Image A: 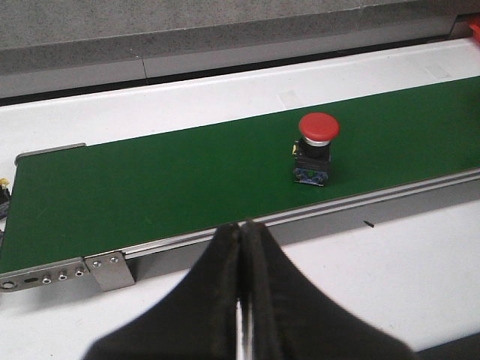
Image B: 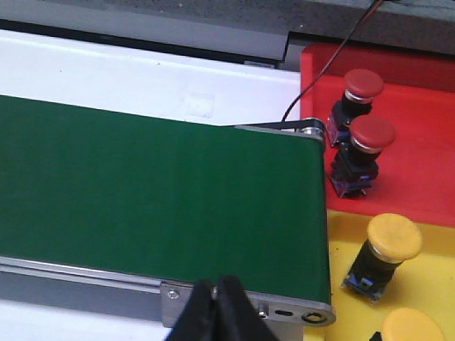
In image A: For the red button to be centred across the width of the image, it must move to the left.
